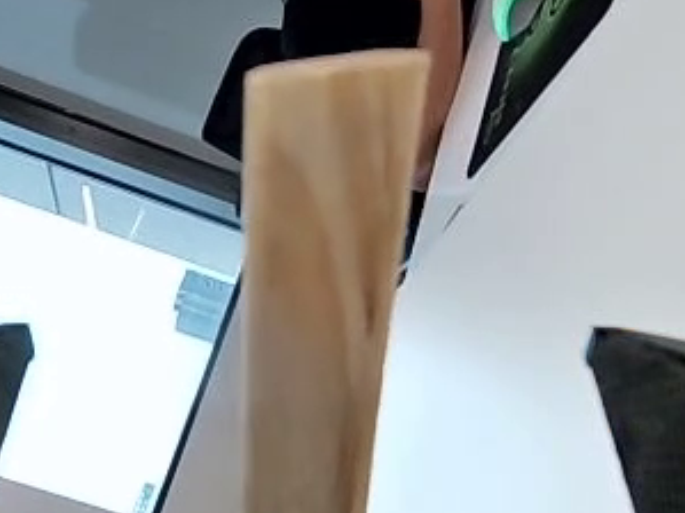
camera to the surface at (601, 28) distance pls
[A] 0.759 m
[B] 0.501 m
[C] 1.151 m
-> B
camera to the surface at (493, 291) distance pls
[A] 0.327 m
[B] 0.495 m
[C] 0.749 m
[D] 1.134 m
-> B
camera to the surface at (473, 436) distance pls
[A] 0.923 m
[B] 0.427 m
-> B
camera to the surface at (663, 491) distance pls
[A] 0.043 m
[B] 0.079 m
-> B
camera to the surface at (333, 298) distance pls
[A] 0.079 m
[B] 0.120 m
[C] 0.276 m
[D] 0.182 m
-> A
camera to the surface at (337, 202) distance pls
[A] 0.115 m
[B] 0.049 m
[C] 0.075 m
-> C
